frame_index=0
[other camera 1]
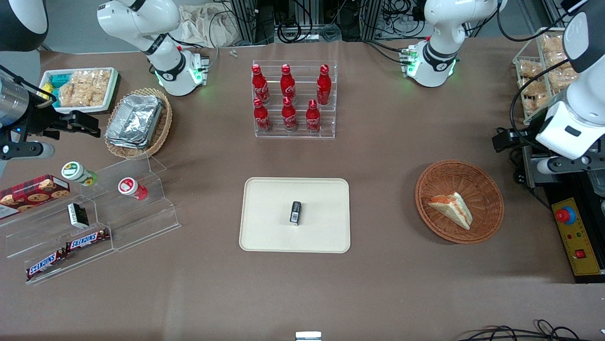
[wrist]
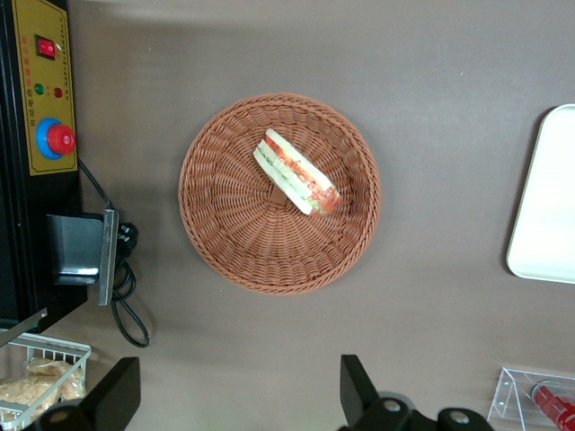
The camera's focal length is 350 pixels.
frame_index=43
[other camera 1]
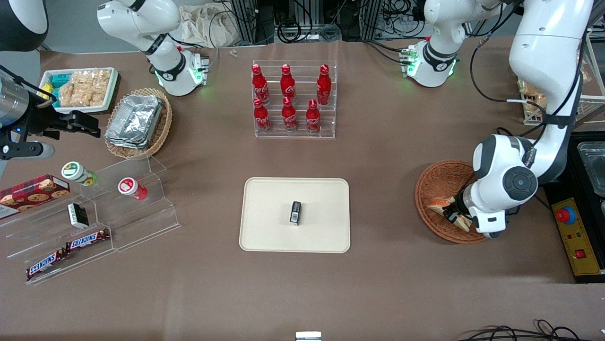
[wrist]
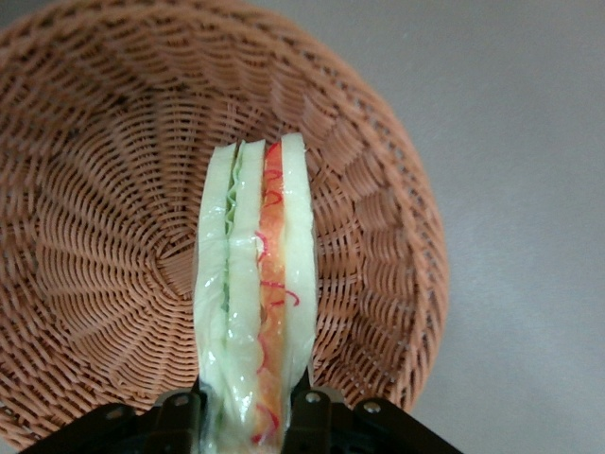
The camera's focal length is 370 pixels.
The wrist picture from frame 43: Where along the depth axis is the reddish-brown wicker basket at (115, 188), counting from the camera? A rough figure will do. 227 mm
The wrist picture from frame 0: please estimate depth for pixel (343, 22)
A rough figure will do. 500 mm
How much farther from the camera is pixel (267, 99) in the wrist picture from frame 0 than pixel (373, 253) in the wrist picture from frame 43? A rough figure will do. 260 mm
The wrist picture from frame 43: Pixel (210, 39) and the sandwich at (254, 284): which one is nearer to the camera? the sandwich at (254, 284)
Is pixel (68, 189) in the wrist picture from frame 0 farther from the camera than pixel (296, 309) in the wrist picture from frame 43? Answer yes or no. yes
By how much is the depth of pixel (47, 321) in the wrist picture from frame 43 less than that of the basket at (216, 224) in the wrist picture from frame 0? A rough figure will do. 311 mm
